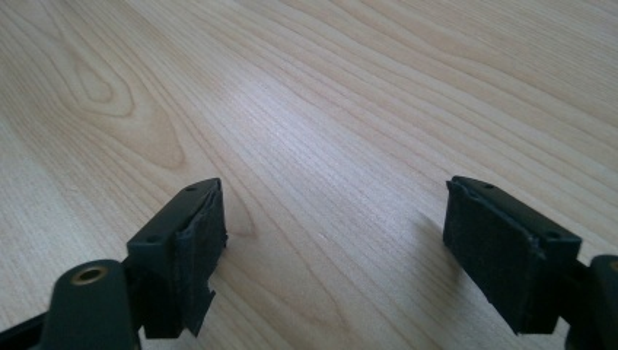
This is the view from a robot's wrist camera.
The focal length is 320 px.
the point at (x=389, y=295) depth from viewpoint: 0.095 m.
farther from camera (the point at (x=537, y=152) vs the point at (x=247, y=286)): The point at (x=537, y=152).
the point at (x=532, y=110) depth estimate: 0.132 m.
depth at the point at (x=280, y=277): 0.097 m.
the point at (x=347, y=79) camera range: 0.141 m.
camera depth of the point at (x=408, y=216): 0.107 m.
